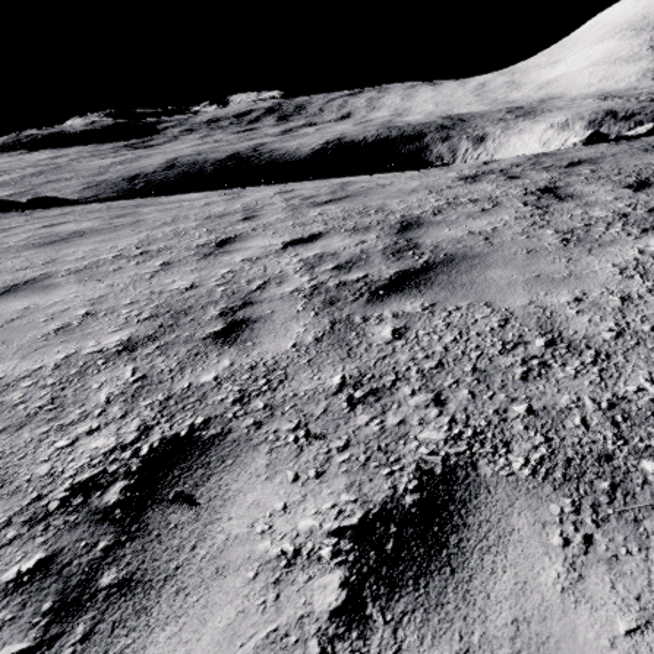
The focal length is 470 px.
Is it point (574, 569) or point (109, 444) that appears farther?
point (109, 444)

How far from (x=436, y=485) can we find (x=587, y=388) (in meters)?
0.89

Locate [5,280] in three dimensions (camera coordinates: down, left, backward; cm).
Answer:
(-50, 347, -538)

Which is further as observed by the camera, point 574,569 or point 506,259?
point 506,259

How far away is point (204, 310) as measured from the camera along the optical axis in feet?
11.7

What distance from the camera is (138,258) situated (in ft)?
18.1

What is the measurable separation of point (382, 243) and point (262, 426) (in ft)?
9.65

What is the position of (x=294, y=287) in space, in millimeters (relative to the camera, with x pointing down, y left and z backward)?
(-312, 245, -3777)

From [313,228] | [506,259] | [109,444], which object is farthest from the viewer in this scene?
[313,228]

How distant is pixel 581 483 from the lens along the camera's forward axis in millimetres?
1513

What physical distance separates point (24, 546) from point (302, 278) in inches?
106

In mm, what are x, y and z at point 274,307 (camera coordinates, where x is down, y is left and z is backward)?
(-134, 369, -3424)

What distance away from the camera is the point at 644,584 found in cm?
117

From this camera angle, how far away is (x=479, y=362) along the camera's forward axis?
7.60 ft

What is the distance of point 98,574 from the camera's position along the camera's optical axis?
4.99 feet

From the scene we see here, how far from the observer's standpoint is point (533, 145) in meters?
74.4

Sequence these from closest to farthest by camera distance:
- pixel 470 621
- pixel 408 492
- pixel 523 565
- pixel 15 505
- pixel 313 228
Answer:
pixel 470 621 → pixel 523 565 → pixel 408 492 → pixel 15 505 → pixel 313 228

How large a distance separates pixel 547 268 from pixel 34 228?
8575 millimetres

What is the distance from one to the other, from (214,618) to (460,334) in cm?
186

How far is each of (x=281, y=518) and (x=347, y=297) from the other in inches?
79.5

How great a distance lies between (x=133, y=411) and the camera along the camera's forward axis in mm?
2397

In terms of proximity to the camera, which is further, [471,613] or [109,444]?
[109,444]

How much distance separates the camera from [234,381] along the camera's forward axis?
99.4 inches
